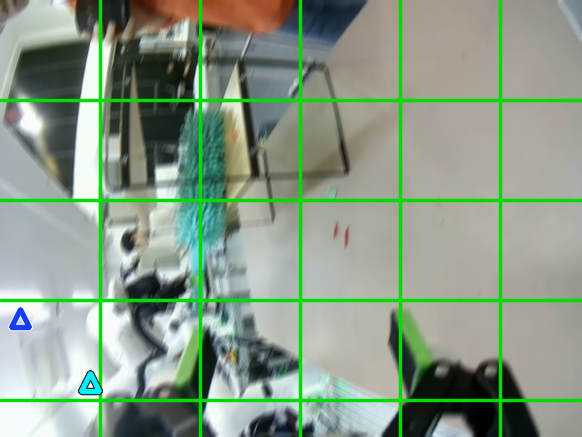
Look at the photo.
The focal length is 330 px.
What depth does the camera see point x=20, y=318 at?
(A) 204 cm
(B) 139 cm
A
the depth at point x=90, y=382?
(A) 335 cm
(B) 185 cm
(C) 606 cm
A
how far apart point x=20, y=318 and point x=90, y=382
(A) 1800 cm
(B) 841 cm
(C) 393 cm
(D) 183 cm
D
